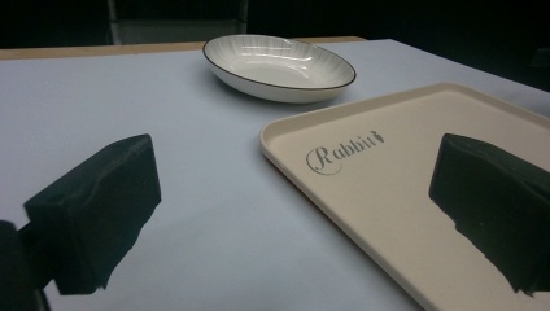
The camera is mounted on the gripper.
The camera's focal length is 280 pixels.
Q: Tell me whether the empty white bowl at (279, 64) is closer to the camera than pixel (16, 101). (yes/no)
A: No.
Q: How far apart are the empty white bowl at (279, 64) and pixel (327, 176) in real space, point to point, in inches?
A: 9.6
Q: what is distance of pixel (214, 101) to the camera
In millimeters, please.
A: 282
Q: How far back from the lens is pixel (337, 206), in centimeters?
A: 18.4
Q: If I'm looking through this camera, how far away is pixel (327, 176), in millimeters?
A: 208
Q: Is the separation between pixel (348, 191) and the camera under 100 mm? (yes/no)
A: No.
